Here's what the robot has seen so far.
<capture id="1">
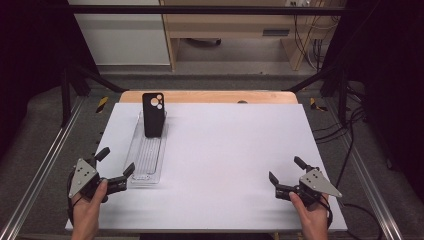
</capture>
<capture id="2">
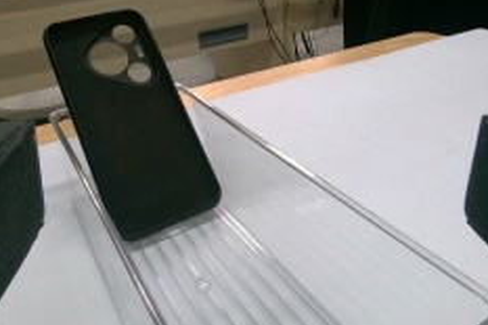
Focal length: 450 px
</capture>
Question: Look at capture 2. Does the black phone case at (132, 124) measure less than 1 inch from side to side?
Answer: no

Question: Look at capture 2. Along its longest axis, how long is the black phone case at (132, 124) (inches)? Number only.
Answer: 6.5

